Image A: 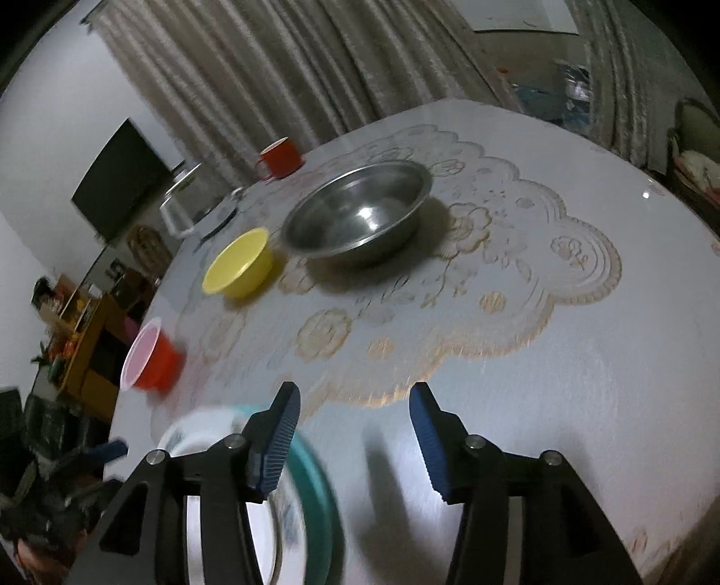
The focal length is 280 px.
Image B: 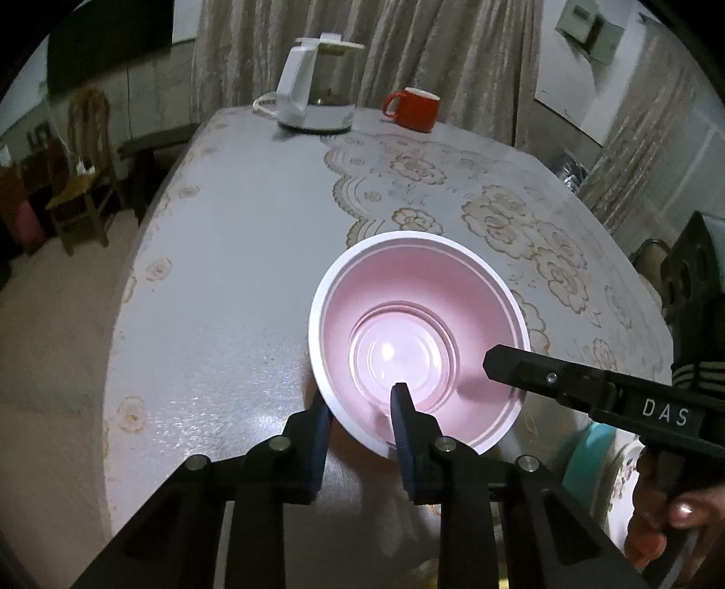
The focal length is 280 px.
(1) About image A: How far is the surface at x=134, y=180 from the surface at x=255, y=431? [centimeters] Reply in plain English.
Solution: Around 237.8 centimetres, point to point.
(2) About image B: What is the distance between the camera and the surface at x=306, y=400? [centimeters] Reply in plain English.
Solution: It's roughly 16.0 centimetres from the lens.
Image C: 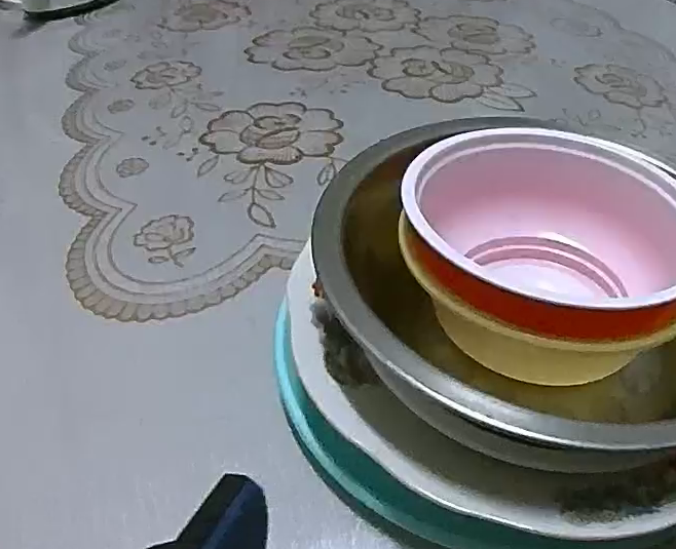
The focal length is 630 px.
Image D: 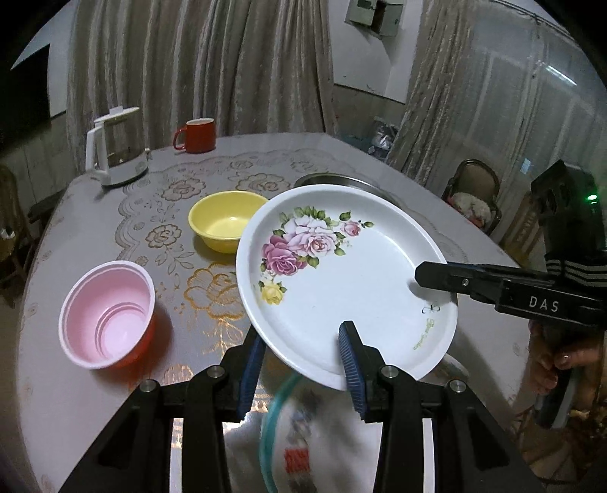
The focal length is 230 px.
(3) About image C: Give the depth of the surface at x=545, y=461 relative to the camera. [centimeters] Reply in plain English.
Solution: Looks like 17.0 centimetres.
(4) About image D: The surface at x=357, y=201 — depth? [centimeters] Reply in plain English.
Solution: 18.3 centimetres from the camera.
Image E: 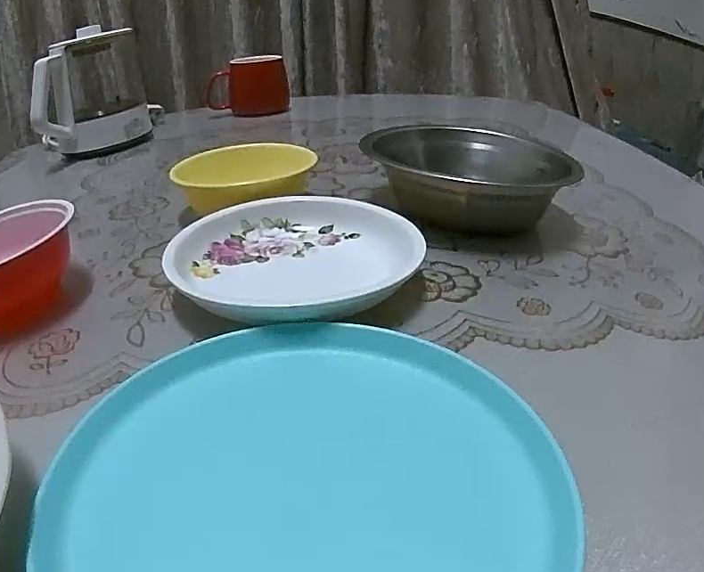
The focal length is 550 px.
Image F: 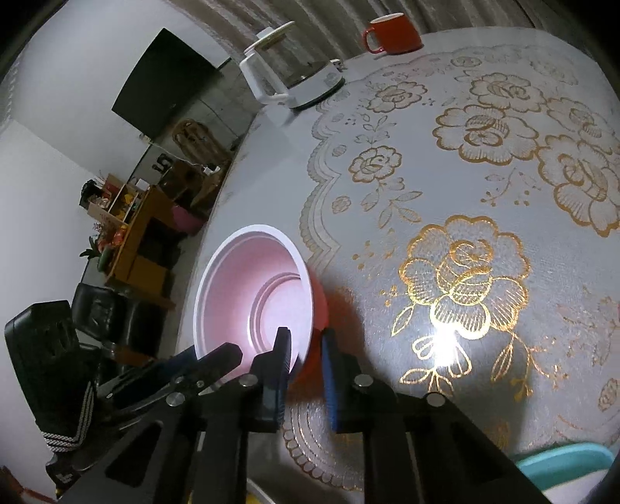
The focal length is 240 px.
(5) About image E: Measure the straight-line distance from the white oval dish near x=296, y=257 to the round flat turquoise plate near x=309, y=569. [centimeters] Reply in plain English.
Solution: Roughly 22.2 centimetres in a straight line.
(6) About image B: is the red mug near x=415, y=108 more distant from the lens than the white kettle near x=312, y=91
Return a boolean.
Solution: True
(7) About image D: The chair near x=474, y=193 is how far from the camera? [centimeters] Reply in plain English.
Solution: It's 159.7 centimetres away.
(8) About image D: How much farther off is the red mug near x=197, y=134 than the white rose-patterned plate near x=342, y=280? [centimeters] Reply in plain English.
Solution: It's 34.6 centimetres deeper.
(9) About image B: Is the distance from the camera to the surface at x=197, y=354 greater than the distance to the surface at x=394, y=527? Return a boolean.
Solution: True
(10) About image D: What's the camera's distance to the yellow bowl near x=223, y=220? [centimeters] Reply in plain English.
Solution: Approximately 33.2 centimetres.
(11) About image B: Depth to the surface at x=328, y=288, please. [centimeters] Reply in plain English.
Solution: Roughly 12.4 centimetres.
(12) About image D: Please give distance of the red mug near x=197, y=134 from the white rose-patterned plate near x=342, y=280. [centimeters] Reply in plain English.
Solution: 58.1 centimetres
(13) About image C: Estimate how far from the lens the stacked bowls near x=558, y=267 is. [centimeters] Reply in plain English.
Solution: Roughly 26.1 centimetres.
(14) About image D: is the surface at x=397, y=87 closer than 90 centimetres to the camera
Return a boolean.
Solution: False
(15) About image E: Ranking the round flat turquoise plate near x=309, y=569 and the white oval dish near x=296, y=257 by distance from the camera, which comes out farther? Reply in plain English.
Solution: I'd go with the white oval dish.
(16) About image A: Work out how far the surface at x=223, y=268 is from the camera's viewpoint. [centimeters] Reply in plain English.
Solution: The surface at x=223, y=268 sits about 38.0 centimetres away.
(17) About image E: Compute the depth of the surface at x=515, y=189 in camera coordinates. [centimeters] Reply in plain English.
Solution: 35.8 centimetres from the camera.
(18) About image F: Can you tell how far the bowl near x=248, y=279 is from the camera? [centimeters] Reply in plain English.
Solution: 18.7 centimetres, roughly.
